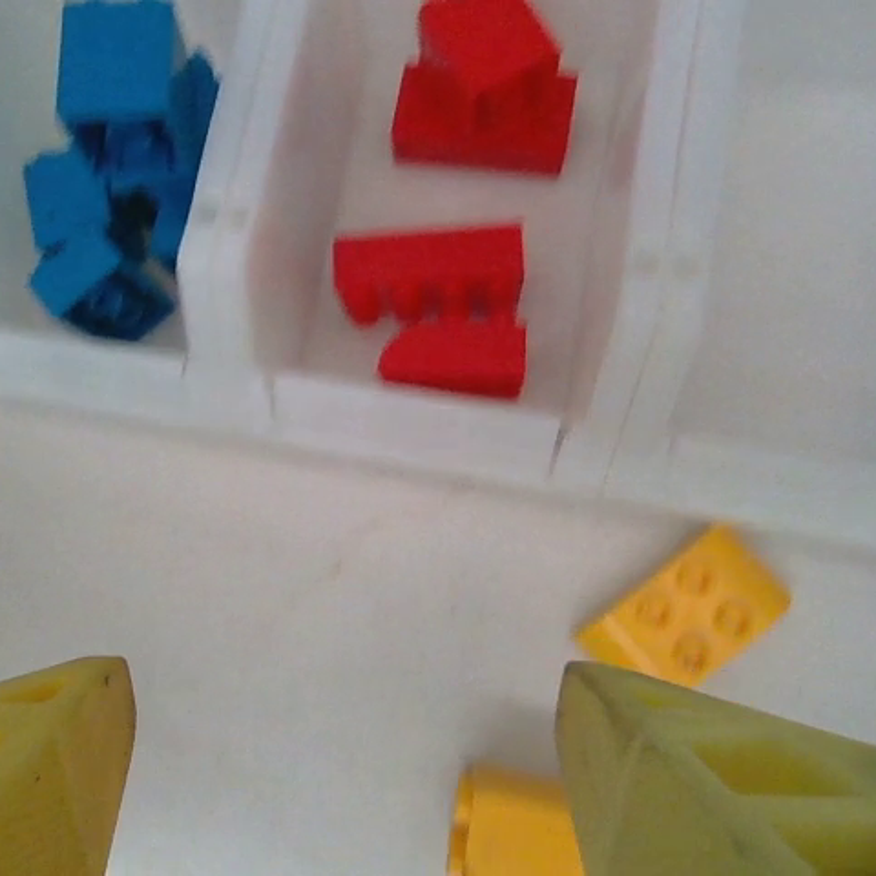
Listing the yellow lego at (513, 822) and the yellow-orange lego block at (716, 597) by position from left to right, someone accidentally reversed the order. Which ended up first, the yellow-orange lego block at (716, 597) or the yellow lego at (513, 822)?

the yellow-orange lego block

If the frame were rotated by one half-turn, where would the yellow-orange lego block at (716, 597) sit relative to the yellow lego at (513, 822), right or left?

left

